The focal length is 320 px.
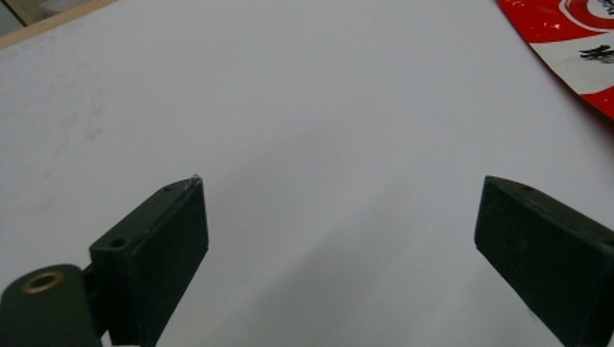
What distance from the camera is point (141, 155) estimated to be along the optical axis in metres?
0.20

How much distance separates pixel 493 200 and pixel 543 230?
17 millimetres

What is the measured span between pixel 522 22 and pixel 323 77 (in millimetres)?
151

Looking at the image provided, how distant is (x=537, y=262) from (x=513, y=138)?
0.400 feet

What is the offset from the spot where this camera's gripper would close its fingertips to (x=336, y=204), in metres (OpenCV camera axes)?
(0.005, 0.008, 0.048)

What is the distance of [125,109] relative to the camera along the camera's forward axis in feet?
0.74

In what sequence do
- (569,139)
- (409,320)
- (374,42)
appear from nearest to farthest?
(409,320) < (569,139) < (374,42)

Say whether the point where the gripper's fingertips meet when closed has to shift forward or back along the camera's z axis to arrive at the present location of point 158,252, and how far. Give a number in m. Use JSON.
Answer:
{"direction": "back", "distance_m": 0.044}

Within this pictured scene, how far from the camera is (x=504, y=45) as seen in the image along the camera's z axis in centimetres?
21.7

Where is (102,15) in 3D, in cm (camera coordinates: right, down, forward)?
(-20.6, -16.0, 31.3)

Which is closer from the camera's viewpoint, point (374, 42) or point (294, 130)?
point (294, 130)

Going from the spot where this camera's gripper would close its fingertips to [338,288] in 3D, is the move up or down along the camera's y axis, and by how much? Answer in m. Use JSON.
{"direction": "down", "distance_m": 0.043}

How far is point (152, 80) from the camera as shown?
0.792ft

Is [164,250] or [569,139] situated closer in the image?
[164,250]

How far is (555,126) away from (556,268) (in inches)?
5.56

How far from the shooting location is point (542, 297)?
73 millimetres

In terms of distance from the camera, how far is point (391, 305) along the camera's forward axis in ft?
0.43

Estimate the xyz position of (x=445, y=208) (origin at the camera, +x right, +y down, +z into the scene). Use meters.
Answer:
(0.067, 0.017, 0.153)

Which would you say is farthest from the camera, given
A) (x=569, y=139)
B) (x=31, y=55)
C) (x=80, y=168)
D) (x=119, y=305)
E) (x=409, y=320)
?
(x=31, y=55)

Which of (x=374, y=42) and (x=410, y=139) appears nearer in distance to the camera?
(x=410, y=139)

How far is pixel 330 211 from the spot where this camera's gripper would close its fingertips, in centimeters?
4.8

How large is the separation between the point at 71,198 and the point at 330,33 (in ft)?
0.70

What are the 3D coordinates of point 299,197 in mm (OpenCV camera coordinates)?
(-4, 12, 167)

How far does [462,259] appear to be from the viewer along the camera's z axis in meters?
0.14

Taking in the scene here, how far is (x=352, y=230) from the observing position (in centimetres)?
15.3

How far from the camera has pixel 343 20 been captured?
0.26 metres

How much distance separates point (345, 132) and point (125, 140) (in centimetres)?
14.4
